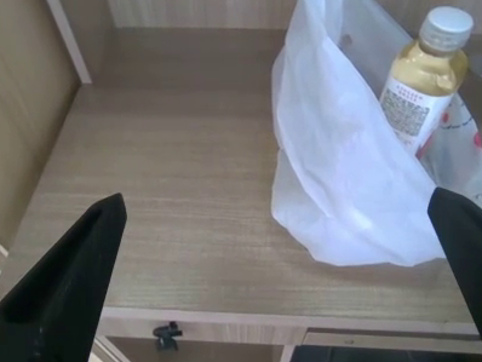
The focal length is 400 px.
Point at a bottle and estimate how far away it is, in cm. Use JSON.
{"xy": [428, 70], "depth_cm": 34.6}
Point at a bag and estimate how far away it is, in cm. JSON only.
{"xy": [353, 184], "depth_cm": 35.1}
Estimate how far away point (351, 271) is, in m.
0.391
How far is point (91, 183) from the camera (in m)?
0.453
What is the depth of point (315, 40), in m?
0.359
